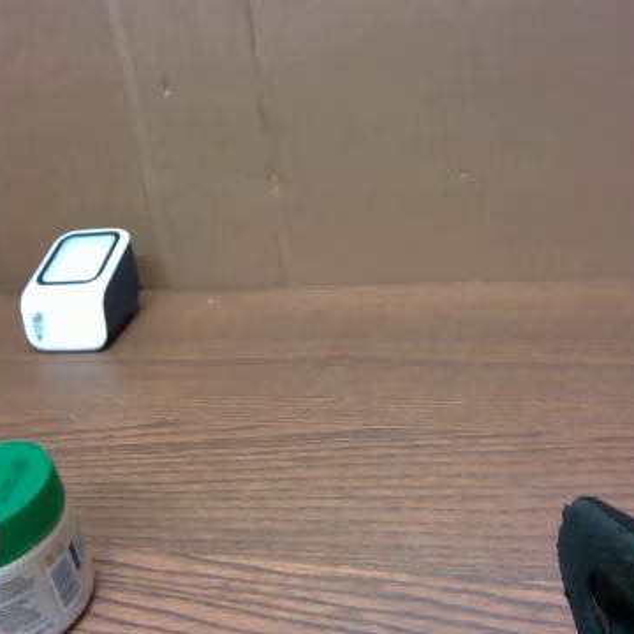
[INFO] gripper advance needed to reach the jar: 0.116 meters
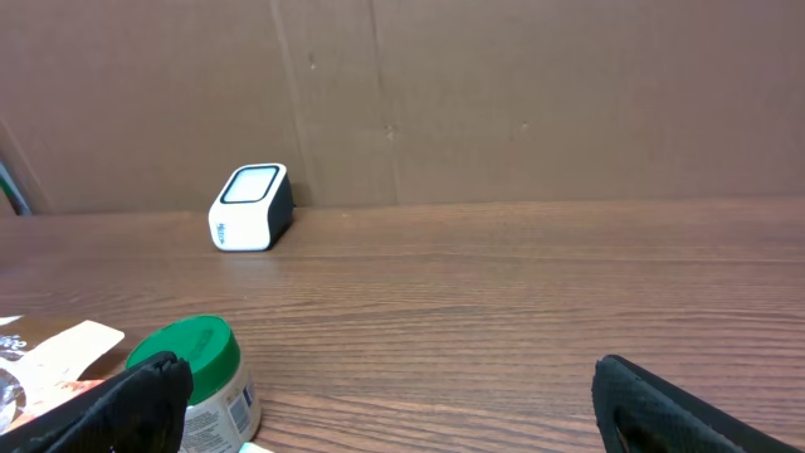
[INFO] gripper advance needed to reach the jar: 0.115 meters
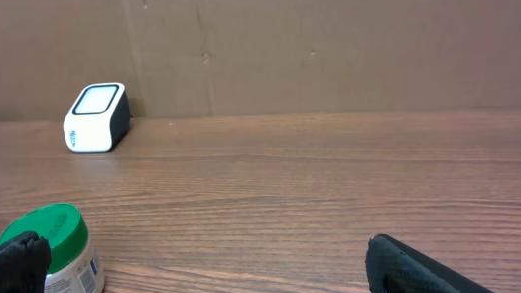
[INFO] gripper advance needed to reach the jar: 0.115 meters
